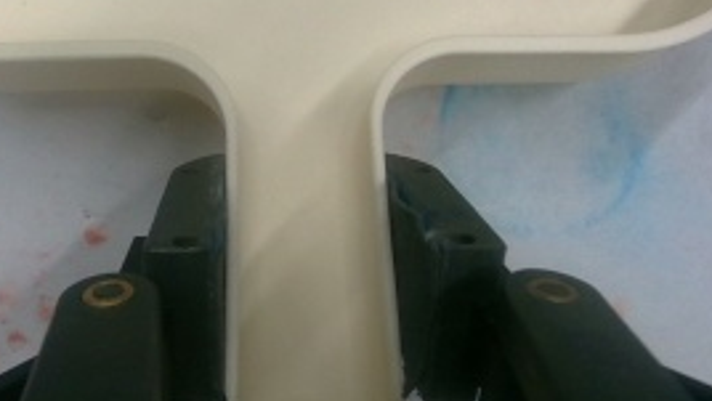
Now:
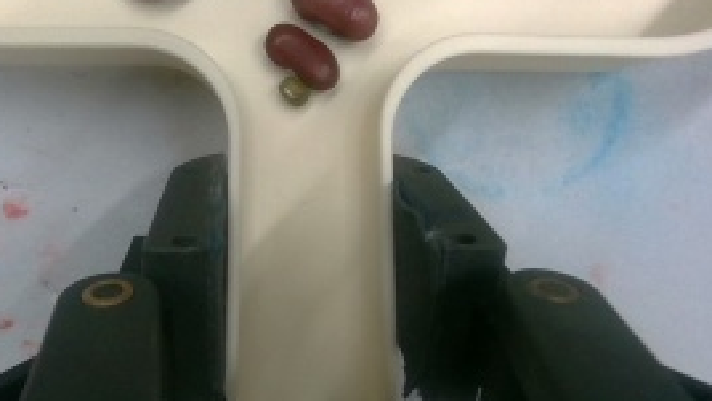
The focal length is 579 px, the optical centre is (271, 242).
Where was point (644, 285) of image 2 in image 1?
[662, 319]
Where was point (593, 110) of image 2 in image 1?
[612, 160]
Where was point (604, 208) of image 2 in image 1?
[623, 248]
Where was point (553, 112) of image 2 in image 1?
[576, 161]
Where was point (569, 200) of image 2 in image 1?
[592, 240]
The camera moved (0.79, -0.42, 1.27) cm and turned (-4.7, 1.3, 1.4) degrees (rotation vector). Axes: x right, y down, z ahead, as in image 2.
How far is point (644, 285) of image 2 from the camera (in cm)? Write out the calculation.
Same point in image 1: (662, 319)
Lens distortion: small
Without the rotation = (662, 319) rotated by (4.7, -1.3, -1.4) degrees = (642, 261)
Parallax in y = 261 - 285 = -24 px
Pixels from centre = 261 - 242 = 19 px
Depth = (focal length * move down - pixels from centre * move ahead) / parallax = (579 * (-0.42) - 19 * 1.27) / (-24) = (-243.18 - 24.13) / (-24) = -267.31 / (-24) = 11.1 cm
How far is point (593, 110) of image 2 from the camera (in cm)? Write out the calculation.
Same point in image 1: (612, 160)
Lens distortion: small
Without the rotation = (612, 160) rotated by (4.7, -1.3, -1.4) degrees = (597, 104)
Parallax in y = 104 - 110 = -6 px, too small to triangulate
Depth by eye ~ 11.2 cm
